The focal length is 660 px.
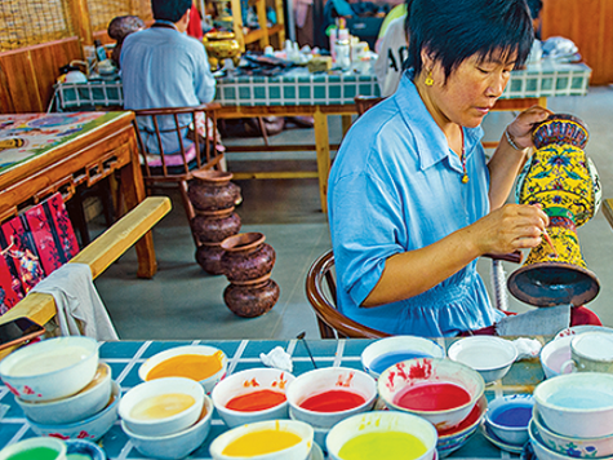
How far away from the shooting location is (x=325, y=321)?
155 centimetres

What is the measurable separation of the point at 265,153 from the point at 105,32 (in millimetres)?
1701

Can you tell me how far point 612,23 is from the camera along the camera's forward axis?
8.25 m

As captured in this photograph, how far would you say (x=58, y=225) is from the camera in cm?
294

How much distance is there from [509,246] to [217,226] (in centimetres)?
252

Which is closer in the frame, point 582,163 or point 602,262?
point 582,163

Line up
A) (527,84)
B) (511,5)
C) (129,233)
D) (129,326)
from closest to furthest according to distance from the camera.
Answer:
1. (511,5)
2. (129,233)
3. (129,326)
4. (527,84)

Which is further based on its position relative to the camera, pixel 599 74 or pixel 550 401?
pixel 599 74

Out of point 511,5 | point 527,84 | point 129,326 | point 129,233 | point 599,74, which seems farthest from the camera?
point 599,74

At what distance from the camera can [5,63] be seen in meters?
3.89

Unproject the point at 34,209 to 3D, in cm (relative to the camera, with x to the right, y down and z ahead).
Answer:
(-107, -8, 273)

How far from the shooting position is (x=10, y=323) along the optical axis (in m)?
1.27

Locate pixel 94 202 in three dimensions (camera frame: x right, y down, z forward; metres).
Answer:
(-1.45, -0.19, 4.69)

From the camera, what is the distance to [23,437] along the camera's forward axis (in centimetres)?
107

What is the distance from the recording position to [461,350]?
48.5 inches

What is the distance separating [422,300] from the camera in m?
1.62

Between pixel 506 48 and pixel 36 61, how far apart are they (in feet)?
11.6

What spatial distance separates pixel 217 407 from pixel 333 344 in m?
0.34

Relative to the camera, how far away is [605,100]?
753 cm

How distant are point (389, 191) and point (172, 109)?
2.40m

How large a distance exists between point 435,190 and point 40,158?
178 centimetres

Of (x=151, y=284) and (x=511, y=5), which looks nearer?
(x=511, y=5)

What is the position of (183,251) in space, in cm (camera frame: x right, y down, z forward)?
(-74, 13, 410)
